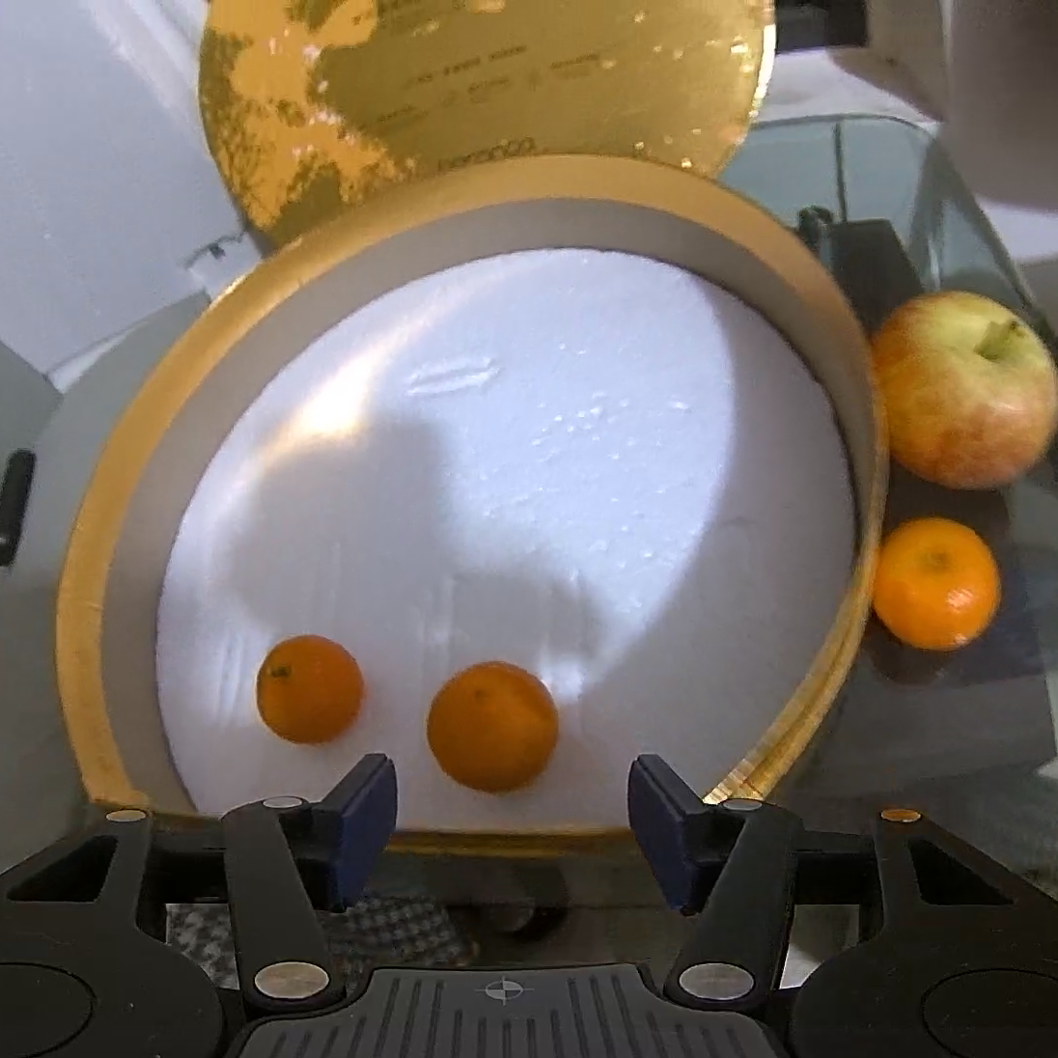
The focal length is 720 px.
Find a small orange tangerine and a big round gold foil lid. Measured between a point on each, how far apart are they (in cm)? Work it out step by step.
Small orange tangerine: at (311, 682), depth ~ 27.2 cm
Big round gold foil lid: at (327, 102), depth ~ 35.5 cm
Gap across the image ~ 34.5 cm
Depth gap = 35.5 - 27.2 = 8.3 cm
Distance = sqrt(gap across the image**2 + depth gap**2) = sqrt(34.5**2 + 8.3**2) = 35.5 cm
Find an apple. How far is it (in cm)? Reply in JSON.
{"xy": [965, 376], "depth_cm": 20.8}
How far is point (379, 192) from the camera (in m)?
0.379
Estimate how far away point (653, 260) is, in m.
0.340
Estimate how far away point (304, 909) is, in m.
0.070
